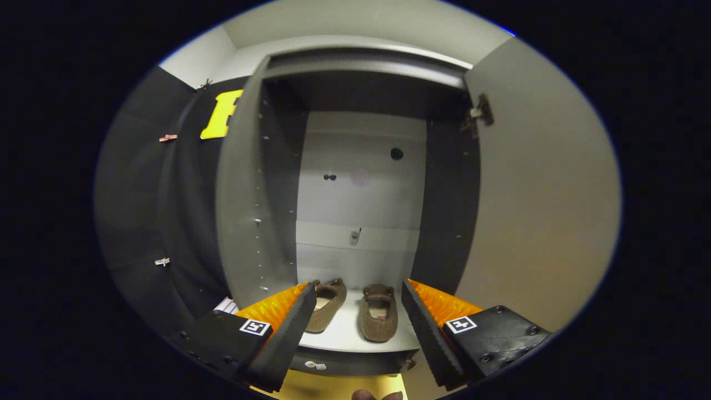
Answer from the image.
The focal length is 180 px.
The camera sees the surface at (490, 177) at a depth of 19 centimeters.
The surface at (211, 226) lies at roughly 56 centimeters from the camera.
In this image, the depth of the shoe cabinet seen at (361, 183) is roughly 49 centimeters.
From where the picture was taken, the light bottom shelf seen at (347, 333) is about 30 centimeters away.
